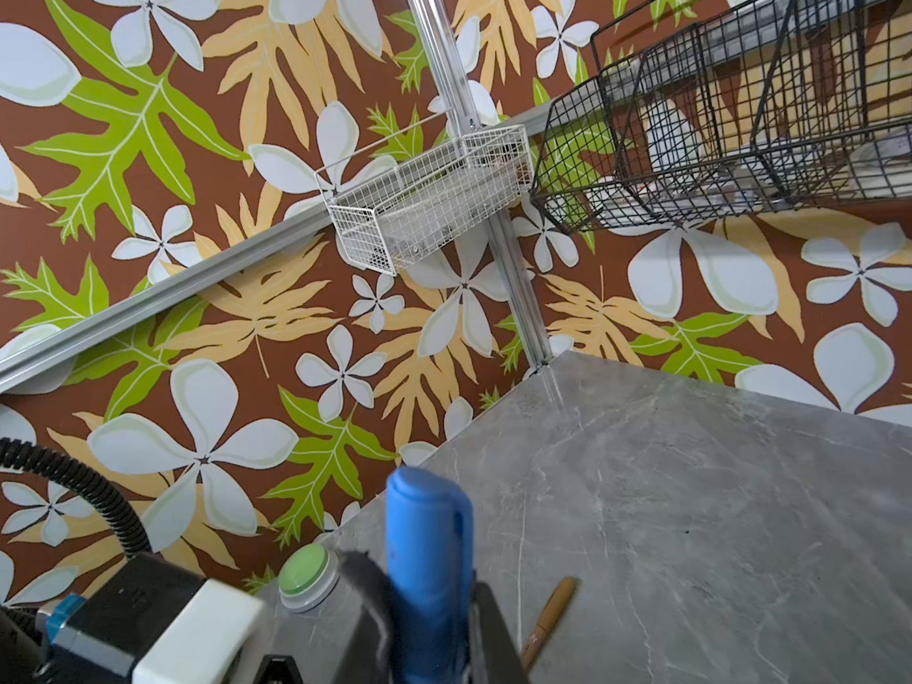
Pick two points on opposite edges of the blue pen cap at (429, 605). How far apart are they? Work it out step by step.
Real size: about 1.5 cm
Edge pixels: (391, 606), (468, 605)
Size in the image = sqrt((468 - 391)^2 + (606 - 605)^2) = 77 px
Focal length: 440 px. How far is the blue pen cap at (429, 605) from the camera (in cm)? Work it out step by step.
Depth = focal length * real size / size in the image = 440 * 1.5 / 77 = 8.6 cm
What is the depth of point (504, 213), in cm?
78.4
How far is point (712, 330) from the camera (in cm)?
57.8
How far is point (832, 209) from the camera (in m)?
0.412
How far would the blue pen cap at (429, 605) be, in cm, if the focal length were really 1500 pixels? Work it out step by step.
Depth = focal length * real size / size in the image = 1500 * 1.5 / 77 = 29.2 cm
